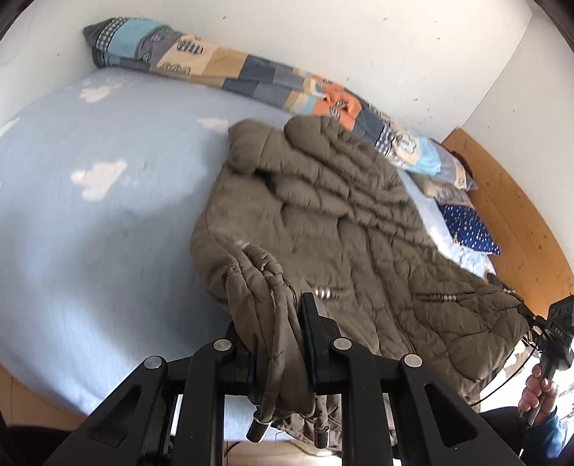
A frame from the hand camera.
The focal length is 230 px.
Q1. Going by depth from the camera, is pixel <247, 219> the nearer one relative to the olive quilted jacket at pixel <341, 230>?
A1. yes

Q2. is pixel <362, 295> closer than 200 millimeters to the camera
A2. no

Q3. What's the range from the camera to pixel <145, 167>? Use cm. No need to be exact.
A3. 29 centimeters

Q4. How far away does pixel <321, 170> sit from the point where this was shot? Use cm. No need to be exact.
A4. 35 centimeters

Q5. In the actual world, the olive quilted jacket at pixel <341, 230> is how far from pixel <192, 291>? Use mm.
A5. 232 millimeters

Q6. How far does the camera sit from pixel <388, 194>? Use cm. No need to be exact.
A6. 41 centimeters

